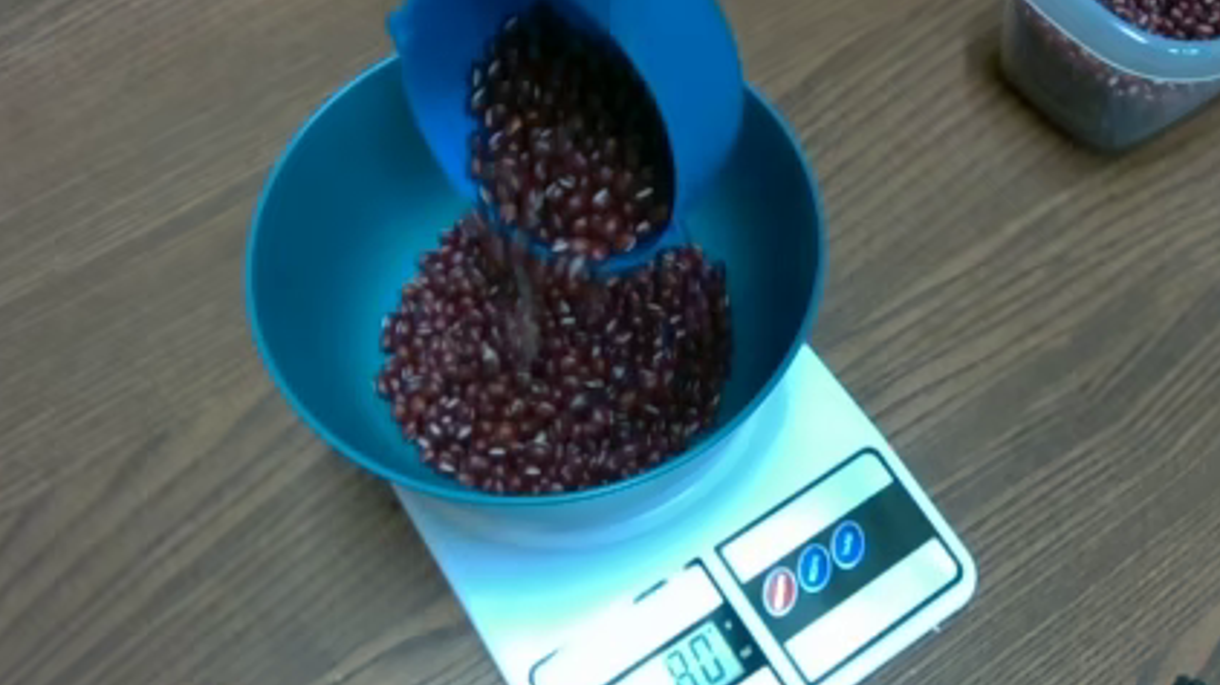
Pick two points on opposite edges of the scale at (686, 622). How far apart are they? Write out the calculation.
Actual size ~ 15.0 cm
Edge pixels: (505, 673), (882, 442)
Size in the image = sqrt((882 - 505)**2 + (673 - 442)**2) = 442 px
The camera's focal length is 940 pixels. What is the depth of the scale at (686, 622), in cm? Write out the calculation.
Depth = focal length * actual size / size in the image = 940 * 15.0 / 442 = 31.9 cm
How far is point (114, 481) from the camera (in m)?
0.348
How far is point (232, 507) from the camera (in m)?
0.344
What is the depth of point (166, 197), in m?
0.402
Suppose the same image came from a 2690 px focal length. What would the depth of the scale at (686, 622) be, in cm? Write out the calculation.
Depth = focal length * actual size / size in the image = 2690 * 15.0 / 442 = 91.3 cm
